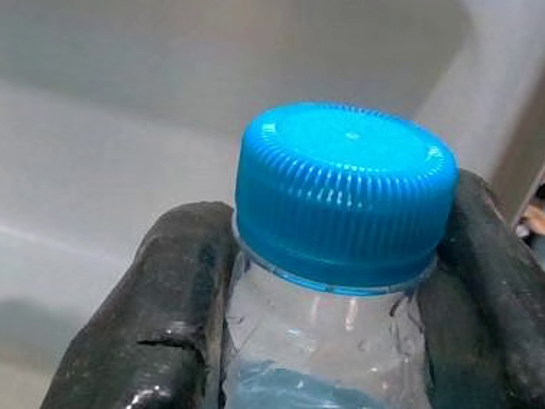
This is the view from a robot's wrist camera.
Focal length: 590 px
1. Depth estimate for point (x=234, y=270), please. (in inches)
About 3.1 in from the camera.
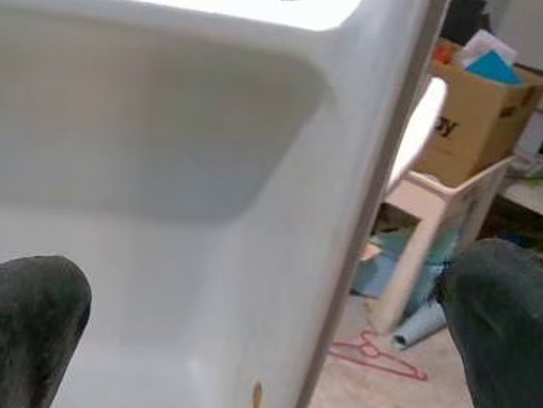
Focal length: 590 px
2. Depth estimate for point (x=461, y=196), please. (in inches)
About 53.5 in from the camera.
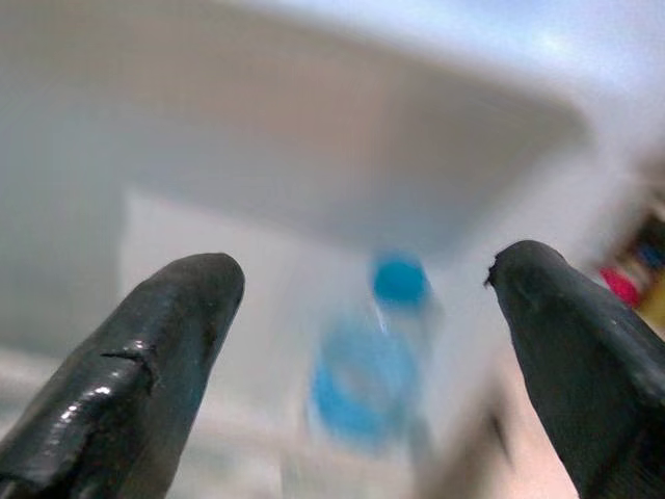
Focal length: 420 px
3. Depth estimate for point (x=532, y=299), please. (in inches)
About 3.3 in from the camera.
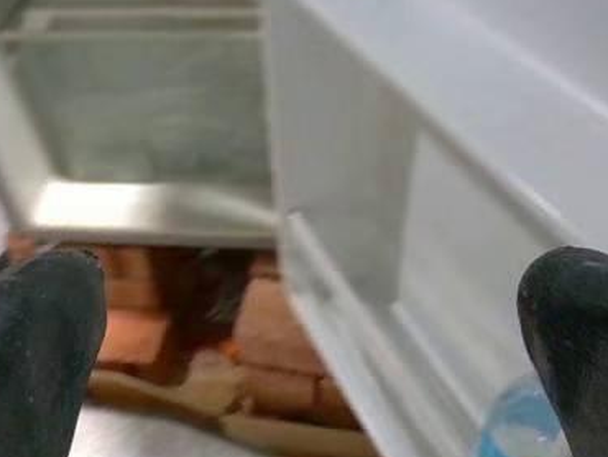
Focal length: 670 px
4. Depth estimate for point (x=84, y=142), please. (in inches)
About 33.7 in from the camera.
